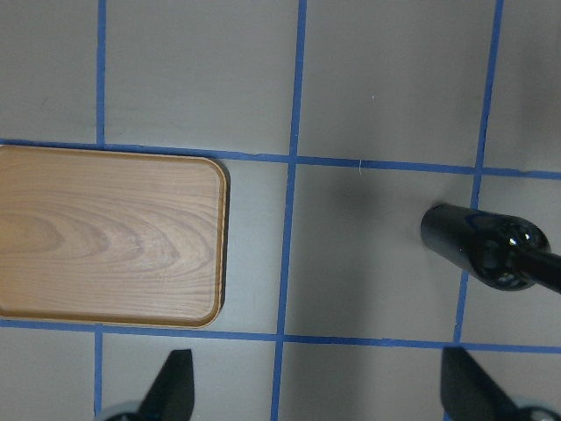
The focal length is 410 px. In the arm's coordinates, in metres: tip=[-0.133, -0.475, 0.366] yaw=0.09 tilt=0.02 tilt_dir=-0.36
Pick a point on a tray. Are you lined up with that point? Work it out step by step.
Tray: pixel (114, 236)
Spot straight below the gripper: (287, 223)
Offset right in the picture ~ -0.223 m
Offset up in the picture ~ -0.013 m
Picture right, in the arm's axes = (cos(yaw), sin(yaw)) = (cos(0.09), sin(0.09)) = (0.996, 0.090)
Picture up, in the arm's axes = (-sin(yaw), cos(yaw)) = (-0.090, 0.996)
Move = offset right * picture right + offset up * picture up = -0.223 * (0.996, 0.090) + (-0.013) * (-0.090, 0.996) = (-0.221, -0.033) m
Goal = tip + move = (-0.133, -0.475) + (-0.221, -0.033) = (-0.354, -0.508) m
Length of the move = sqrt((-0.221)**2 + (-0.033)**2) = 0.223 m
Lined up (within 0.02 m)? 0.223 >= 0.02, so no
